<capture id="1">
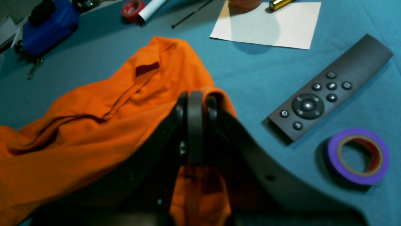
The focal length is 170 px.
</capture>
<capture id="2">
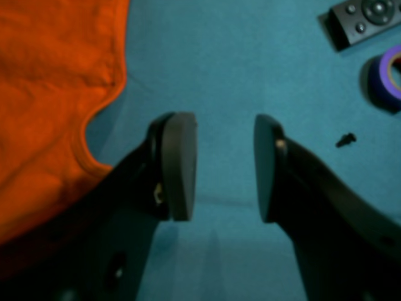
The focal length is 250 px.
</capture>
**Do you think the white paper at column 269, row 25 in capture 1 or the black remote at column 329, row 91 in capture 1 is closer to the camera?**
The black remote

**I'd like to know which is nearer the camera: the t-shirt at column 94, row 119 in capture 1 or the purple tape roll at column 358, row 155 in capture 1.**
The purple tape roll

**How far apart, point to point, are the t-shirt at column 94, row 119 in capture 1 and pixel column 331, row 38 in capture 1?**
34.1cm

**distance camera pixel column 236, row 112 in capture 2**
21.3cm

